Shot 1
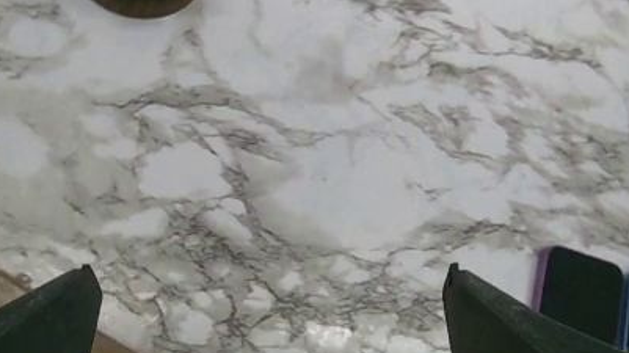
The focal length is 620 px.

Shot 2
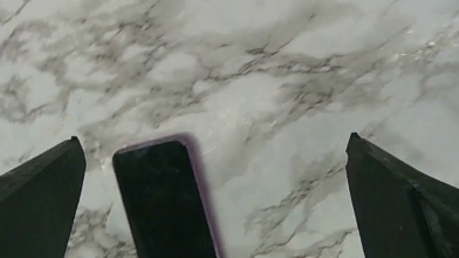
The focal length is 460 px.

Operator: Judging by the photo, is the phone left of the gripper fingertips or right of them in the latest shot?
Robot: Left.
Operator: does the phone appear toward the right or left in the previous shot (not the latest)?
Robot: Right.
